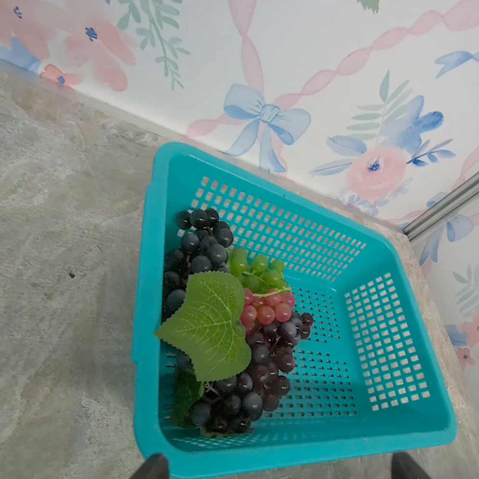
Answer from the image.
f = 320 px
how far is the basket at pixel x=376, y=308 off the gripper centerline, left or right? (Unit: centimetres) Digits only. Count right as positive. +13.5
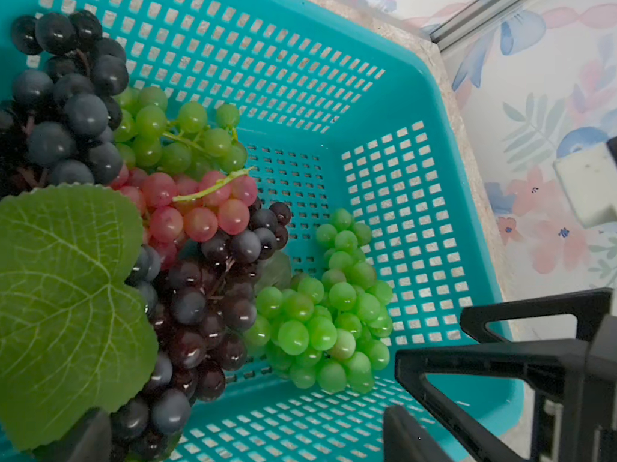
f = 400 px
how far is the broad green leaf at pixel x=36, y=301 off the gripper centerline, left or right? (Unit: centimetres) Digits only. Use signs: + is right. -6.3
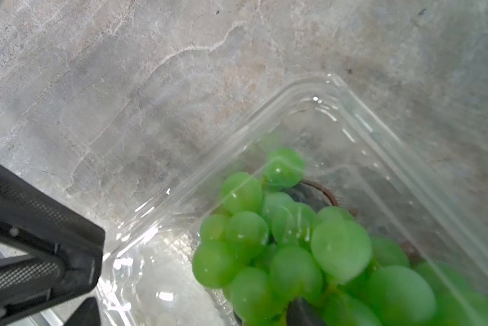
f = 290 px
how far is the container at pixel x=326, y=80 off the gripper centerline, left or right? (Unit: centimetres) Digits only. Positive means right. +6.9
